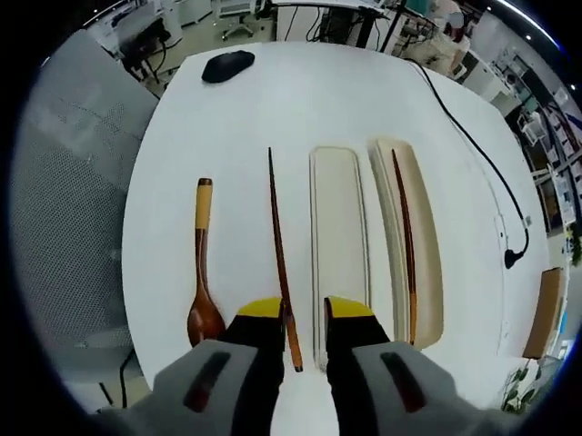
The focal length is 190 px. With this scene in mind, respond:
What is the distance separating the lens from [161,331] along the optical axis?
0.458 ft

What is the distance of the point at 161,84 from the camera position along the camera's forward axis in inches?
54.56

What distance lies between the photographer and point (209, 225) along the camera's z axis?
181 mm

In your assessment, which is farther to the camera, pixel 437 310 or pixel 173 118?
pixel 173 118

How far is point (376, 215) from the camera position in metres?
0.199

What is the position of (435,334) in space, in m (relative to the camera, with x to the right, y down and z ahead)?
(0.158, 0.141, 0.147)

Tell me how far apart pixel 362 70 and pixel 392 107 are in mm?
124

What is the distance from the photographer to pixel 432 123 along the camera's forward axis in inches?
10.62

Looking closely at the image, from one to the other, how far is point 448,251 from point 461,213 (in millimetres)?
73

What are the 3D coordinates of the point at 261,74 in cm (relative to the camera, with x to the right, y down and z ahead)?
(-6.6, -24.3, 26.4)

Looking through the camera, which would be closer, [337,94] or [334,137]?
[334,137]

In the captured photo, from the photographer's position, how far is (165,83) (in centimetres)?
139.5

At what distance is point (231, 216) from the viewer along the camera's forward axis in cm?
18.6

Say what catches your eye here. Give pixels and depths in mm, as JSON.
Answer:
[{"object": "white worktop", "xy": [273, 100], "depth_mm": 243}, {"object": "case tray", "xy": [427, 263], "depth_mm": 179}, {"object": "loose chopstick", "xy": [280, 250], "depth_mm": 180}, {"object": "case lid", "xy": [338, 236], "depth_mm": 188}, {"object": "wooden spoon", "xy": [201, 272], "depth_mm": 161}]

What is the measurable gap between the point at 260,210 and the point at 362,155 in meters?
0.140

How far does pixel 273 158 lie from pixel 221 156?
2.48 inches

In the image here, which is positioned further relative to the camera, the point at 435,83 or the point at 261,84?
the point at 435,83

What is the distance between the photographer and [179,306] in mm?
152
